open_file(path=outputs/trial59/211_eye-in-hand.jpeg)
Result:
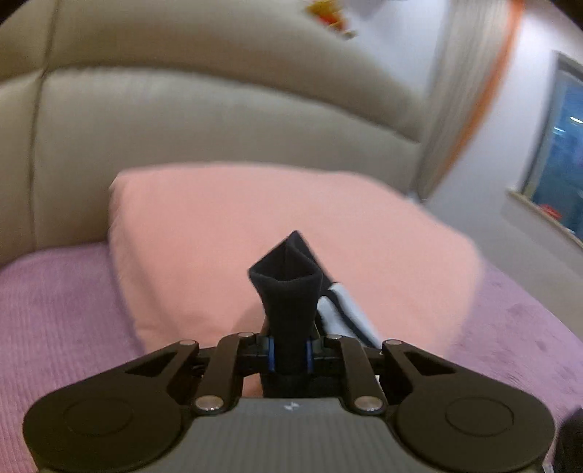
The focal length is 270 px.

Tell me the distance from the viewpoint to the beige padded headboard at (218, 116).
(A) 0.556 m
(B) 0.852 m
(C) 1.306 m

(A) 0.556 m

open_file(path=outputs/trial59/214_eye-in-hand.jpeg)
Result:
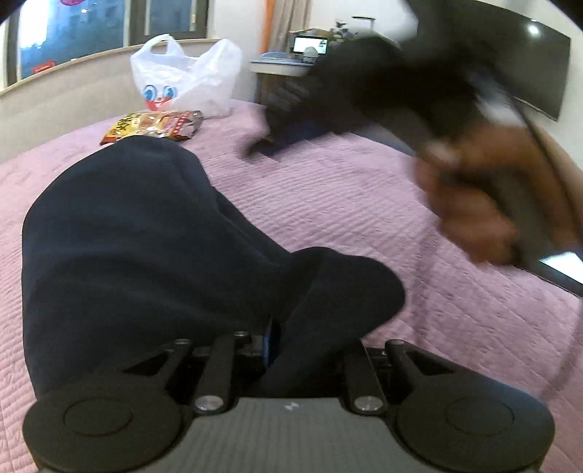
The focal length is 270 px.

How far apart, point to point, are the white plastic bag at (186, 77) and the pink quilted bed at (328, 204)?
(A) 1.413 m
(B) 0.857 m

(B) 0.857 m

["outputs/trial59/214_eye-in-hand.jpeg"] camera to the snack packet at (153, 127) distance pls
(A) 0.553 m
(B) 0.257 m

(A) 0.553 m

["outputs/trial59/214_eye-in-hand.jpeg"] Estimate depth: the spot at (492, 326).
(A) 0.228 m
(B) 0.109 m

(A) 0.228 m

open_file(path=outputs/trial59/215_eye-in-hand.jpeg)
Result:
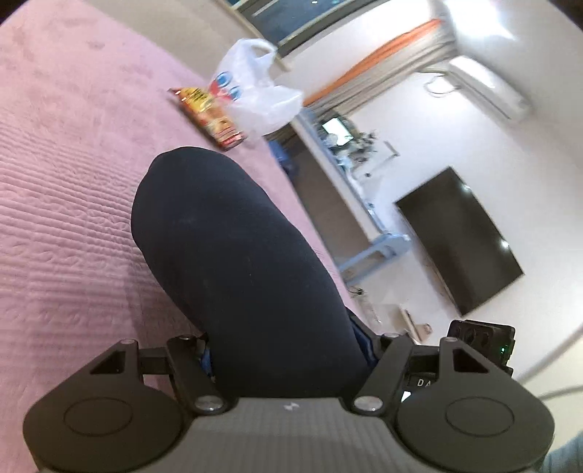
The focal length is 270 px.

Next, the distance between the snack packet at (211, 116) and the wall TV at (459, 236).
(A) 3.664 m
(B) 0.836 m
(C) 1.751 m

(C) 1.751 m

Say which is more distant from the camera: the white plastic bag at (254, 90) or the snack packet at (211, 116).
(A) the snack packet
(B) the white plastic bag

(B) the white plastic bag

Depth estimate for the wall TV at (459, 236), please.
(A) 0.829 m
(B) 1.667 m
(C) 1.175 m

(B) 1.667 m

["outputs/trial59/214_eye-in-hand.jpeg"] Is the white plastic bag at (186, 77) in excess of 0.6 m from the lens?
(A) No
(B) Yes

(B) Yes

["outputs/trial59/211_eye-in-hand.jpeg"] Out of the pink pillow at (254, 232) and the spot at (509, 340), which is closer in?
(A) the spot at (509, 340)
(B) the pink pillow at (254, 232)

(B) the pink pillow at (254, 232)

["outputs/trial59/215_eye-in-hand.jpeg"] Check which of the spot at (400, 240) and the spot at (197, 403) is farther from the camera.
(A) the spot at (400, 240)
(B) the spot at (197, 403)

(A) the spot at (400, 240)

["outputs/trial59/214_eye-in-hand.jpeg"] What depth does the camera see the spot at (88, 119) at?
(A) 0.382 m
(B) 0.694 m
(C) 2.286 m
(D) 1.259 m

(D) 1.259 m

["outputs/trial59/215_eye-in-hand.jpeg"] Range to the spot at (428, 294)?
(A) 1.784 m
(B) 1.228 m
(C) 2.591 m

(A) 1.784 m

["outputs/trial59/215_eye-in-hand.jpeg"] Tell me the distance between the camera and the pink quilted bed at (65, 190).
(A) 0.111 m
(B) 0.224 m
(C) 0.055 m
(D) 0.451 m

(B) 0.224 m

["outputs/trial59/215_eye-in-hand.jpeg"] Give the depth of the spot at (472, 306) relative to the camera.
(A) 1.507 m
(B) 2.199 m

(A) 1.507 m

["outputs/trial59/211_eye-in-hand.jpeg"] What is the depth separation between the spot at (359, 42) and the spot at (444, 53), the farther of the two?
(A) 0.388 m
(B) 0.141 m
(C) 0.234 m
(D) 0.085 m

(A) 0.388 m

